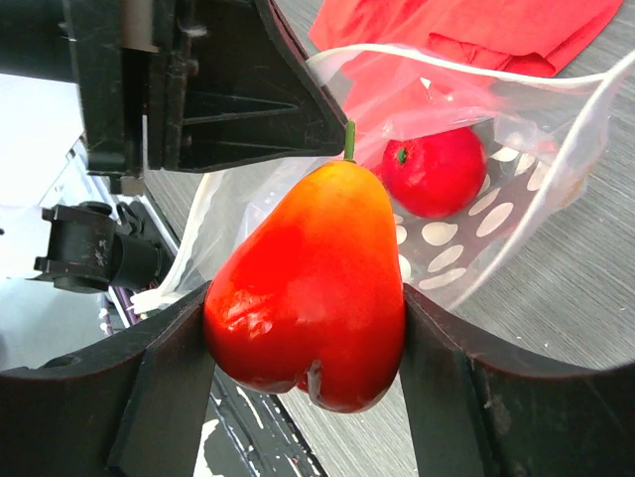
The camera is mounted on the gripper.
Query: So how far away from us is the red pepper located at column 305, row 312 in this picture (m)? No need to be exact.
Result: 0.10
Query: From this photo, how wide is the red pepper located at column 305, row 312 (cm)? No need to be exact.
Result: 5
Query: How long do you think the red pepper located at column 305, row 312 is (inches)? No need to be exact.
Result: 3
